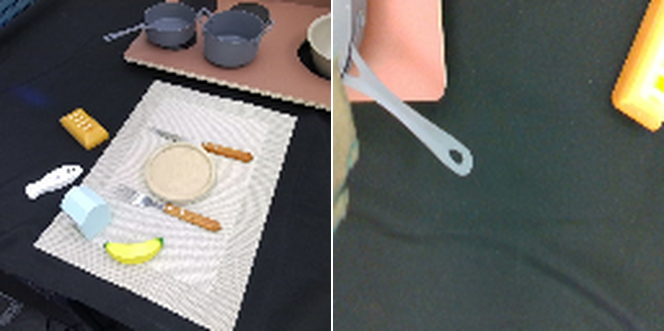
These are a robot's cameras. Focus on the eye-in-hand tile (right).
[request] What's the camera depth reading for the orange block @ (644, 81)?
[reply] 29 cm.
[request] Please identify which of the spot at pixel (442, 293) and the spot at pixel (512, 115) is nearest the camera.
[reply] The spot at pixel (512, 115).
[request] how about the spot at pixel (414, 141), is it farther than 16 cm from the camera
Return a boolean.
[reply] True
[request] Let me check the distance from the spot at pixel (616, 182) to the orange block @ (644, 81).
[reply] 9 cm.
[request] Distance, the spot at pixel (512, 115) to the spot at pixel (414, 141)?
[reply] 10 cm.
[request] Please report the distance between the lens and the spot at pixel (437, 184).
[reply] 34 cm.
